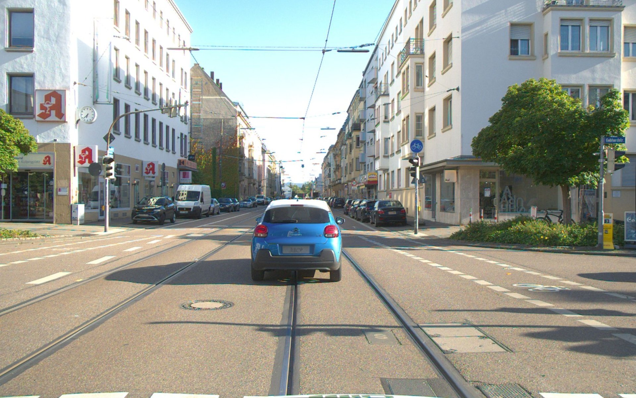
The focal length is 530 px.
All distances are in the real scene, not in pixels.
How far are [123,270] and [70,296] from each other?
2.95m

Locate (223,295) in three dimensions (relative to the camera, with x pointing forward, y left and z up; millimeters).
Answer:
(8630, 1618, -1527)

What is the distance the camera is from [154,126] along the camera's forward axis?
42721mm

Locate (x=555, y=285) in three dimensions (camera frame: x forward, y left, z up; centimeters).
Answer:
(1002, -435, -159)

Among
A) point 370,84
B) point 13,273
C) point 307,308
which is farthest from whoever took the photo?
point 370,84

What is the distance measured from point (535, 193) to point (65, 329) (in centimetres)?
3018

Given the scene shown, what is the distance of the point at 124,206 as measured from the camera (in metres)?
36.6

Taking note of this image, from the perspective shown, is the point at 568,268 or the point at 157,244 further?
the point at 157,244

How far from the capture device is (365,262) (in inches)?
515

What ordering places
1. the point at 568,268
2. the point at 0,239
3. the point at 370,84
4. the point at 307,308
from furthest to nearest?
the point at 370,84
the point at 0,239
the point at 568,268
the point at 307,308

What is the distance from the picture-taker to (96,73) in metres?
30.1

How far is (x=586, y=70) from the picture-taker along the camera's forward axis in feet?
89.3

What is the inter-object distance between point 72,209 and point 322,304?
23115mm

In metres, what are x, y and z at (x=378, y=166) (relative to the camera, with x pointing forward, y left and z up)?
(53.22, -5.54, 2.79)

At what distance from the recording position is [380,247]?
17.5m

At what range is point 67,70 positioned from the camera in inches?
1071

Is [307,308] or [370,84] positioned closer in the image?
[307,308]

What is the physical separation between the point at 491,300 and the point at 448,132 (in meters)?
23.0

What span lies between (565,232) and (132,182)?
2835 cm

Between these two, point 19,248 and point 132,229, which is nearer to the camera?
point 19,248

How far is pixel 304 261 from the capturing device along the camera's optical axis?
9.19 meters

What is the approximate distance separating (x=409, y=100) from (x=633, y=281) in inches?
1071

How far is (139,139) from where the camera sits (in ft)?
127
